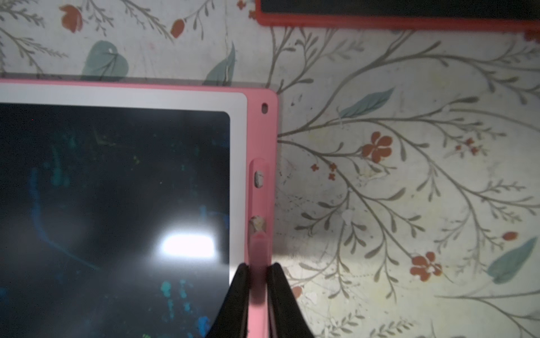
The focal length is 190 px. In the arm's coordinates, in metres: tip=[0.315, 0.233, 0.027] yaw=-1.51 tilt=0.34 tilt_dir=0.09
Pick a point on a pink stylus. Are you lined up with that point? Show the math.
Pink stylus: pixel (259, 248)
Where the gripper would land: (263, 273)
Offset right in the picture ≈ -0.002 m
Offset up in the picture ≈ 0.010 m
Picture right, in the arm's axes = (cos(yaw), sin(yaw)) = (cos(-1.51), sin(-1.51)) = (0.061, -0.998)
Picture up, in the arm's axes = (-sin(yaw), cos(yaw)) = (0.998, 0.061)
Move = offset right * picture right + offset up * picture up = -0.002 * (0.061, -0.998) + 0.010 * (0.998, 0.061) = (0.010, 0.003) m
New position = tip + move = (0.315, 0.233) + (0.010, 0.003) = (0.325, 0.236) m
Distance to move = sqrt(0.010^2 + 0.003^2) = 0.010 m
Lined up (within 0.02 m)? 0.010 < 0.02, so yes
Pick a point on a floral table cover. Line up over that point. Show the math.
Floral table cover: pixel (409, 175)
Where the gripper would land: (263, 273)
Offset right in the picture ≈ 0.080 m
Offset up in the picture ≈ 0.044 m
Picture right, in the arm's axes = (cos(yaw), sin(yaw)) = (cos(-1.51), sin(-1.51)) = (0.061, -0.998)
Picture up, in the arm's axes = (-sin(yaw), cos(yaw)) = (0.998, 0.061)
Move = offset right * picture right + offset up * picture up = 0.080 * (0.061, -0.998) + 0.044 * (0.998, 0.061) = (0.049, -0.077) m
New position = tip + move = (0.315, 0.233) + (0.049, -0.077) = (0.364, 0.156) m
Distance to move = sqrt(0.049^2 + (-0.077)^2) = 0.091 m
Already lined up (within 0.02 m)? 0.091 >= 0.02, so no
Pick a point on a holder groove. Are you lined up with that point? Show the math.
Holder groove: pixel (259, 187)
Where the gripper would land: (263, 273)
Offset right in the picture ≈ -0.003 m
Offset up in the picture ≈ 0.039 m
Picture right, in the arm's axes = (cos(yaw), sin(yaw)) = (cos(-1.51), sin(-1.51)) = (0.061, -0.998)
Picture up, in the arm's axes = (-sin(yaw), cos(yaw)) = (0.998, 0.061)
Move = offset right * picture right + offset up * picture up = -0.003 * (0.061, -0.998) + 0.039 * (0.998, 0.061) = (0.039, 0.005) m
New position = tip + move = (0.315, 0.233) + (0.039, 0.005) = (0.354, 0.238) m
Distance to move = sqrt(0.039^2 + 0.005^2) = 0.039 m
Lined up (within 0.02 m)? 0.039 >= 0.02, so no
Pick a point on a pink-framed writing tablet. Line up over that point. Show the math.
Pink-framed writing tablet: pixel (117, 97)
Where the gripper would land: (263, 273)
Offset right in the picture ≈ -0.072 m
Offset up in the picture ≈ 0.082 m
Picture right, in the arm's axes = (cos(yaw), sin(yaw)) = (cos(-1.51), sin(-1.51)) = (0.061, -0.998)
Picture up, in the arm's axes = (-sin(yaw), cos(yaw)) = (0.998, 0.061)
Move = offset right * picture right + offset up * picture up = -0.072 * (0.061, -0.998) + 0.082 * (0.998, 0.061) = (0.077, 0.077) m
New position = tip + move = (0.315, 0.233) + (0.077, 0.077) = (0.392, 0.310) m
Distance to move = sqrt(0.077^2 + 0.077^2) = 0.109 m
Already lined up (within 0.02 m)? 0.109 >= 0.02, so no
